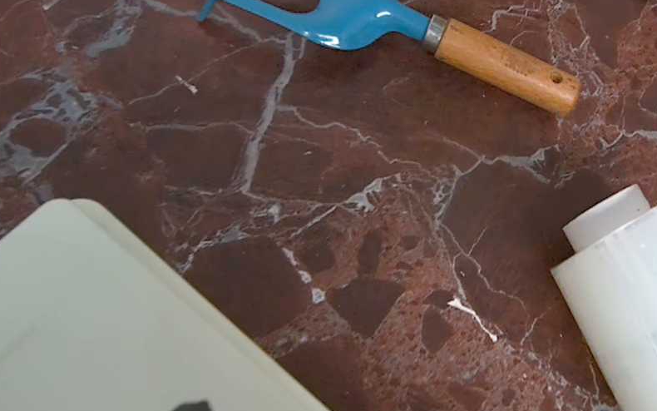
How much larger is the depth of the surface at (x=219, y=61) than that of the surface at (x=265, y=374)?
5.0 inches
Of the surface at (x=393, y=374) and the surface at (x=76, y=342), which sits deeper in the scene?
the surface at (x=393, y=374)
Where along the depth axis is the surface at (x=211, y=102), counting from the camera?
11.3 inches
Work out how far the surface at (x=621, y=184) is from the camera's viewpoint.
11.0 inches
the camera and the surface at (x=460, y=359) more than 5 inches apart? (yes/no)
yes
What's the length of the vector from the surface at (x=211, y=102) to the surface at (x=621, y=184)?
8.4 inches
